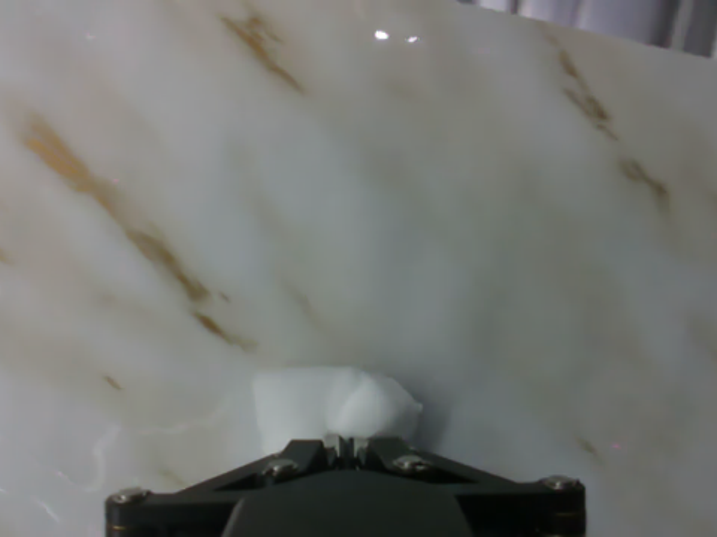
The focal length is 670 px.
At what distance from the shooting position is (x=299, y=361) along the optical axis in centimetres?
27.6

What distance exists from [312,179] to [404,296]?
0.06 m

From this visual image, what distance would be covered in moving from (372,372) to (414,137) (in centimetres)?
9.7

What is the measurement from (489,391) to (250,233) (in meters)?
0.12

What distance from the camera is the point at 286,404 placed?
0.26m

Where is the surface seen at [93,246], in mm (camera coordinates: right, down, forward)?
(-110, -9, 281)

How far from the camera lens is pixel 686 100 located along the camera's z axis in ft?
0.89

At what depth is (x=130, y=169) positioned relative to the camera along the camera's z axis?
28.0 centimetres

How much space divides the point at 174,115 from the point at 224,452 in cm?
14.1

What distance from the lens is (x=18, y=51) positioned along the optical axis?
11.09 inches

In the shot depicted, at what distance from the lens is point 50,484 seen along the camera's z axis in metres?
0.28

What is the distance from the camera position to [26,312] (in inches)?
11.09

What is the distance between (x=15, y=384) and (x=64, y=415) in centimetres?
2.4

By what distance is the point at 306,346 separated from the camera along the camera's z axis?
0.28m

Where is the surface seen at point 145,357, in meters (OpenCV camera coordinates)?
(-0.088, 0.037, 0.280)

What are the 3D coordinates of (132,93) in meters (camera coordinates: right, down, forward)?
(-0.094, -0.073, 0.280)

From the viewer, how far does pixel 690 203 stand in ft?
0.88

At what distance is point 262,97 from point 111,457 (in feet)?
0.53
